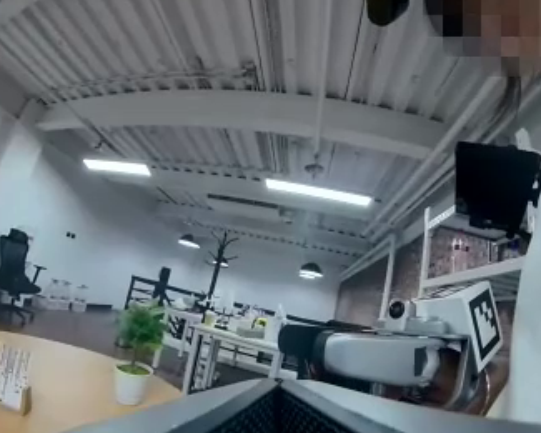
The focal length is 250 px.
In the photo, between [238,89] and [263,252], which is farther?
[263,252]

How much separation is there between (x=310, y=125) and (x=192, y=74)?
4.238 feet

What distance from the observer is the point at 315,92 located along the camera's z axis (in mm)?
2394

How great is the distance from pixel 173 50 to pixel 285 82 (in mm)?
1102

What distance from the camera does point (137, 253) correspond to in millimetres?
5471

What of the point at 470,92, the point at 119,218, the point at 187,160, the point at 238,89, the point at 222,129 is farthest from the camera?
the point at 119,218

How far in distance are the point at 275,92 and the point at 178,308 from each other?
9.236 feet

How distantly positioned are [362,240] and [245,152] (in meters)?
2.903

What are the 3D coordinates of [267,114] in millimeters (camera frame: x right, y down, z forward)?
(-33, -990, 2382)

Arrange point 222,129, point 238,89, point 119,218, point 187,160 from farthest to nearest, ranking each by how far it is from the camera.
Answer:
point 119,218 > point 187,160 > point 222,129 > point 238,89

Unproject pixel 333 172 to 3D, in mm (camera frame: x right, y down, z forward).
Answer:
(917, -656, 3625)

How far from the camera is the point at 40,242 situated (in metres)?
3.352

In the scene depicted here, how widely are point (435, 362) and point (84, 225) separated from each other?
219.68 inches

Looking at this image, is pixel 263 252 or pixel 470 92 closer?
pixel 470 92

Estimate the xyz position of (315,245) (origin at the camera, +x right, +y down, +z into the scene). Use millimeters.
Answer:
(898, 571, 4924)

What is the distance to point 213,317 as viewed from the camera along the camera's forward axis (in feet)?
7.421

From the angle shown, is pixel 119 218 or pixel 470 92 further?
pixel 119 218

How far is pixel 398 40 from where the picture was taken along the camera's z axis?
5.423 ft

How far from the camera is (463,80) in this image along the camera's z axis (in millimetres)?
1745

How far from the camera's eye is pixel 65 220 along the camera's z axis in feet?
12.675

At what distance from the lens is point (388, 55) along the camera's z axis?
180.2cm

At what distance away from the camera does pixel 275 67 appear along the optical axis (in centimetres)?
224.9

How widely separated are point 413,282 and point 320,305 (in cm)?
208.5
